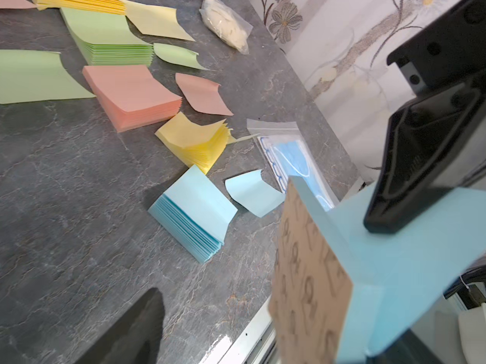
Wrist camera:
Is the straight-line distance from the robot's fingertips to the green page at (15,76) more than 65cm?
Options: Yes | No
No

Which way, closer to the camera or farther from it, must the green page at (15,76) be carried to arrive at the pink page at (200,90)?
Options: closer | farther
farther

In the photo, is the green page at (15,76) further right or further left than the pink page at (200,90)?
Options: left | right
left

